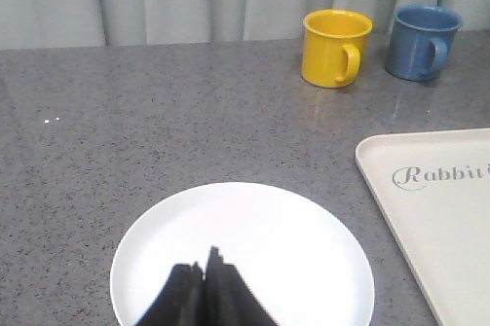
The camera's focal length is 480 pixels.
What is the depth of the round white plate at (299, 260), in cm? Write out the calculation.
Actual size ≈ 18.6 cm
Opposite edges: (120, 244), (373, 291)
Apparent size = √((373 - 120)² + (291 - 244)²) = 257 px
Distance = focal length × actual size / apparent size = 480 × 18.6 / 257 = 34.7 cm
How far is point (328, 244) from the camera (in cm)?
37.5
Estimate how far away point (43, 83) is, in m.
0.592
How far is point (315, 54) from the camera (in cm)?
55.4
